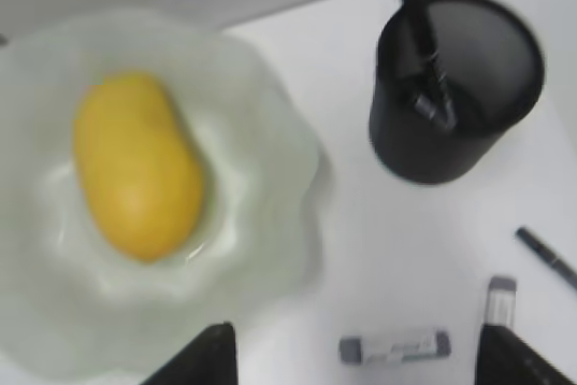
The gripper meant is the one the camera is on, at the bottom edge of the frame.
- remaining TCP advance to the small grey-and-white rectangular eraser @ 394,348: 17.0 centimeters
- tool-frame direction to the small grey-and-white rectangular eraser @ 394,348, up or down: down
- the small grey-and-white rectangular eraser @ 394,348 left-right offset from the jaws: 2.7 centimeters to the right
